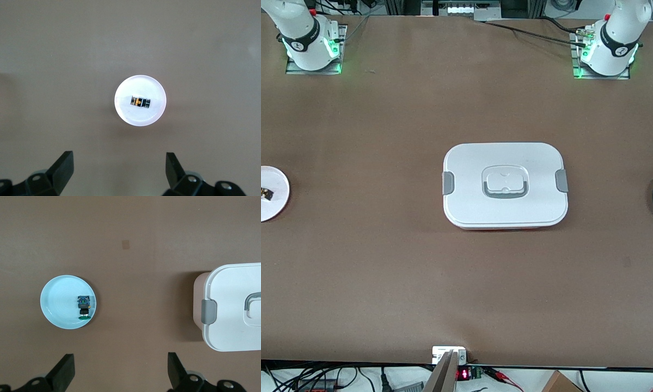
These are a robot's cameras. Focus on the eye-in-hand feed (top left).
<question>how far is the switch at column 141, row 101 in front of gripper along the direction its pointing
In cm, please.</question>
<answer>39.1</answer>
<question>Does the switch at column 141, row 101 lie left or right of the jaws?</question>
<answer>right</answer>
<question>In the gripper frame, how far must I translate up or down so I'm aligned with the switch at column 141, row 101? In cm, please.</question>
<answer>up by 0.3</answer>
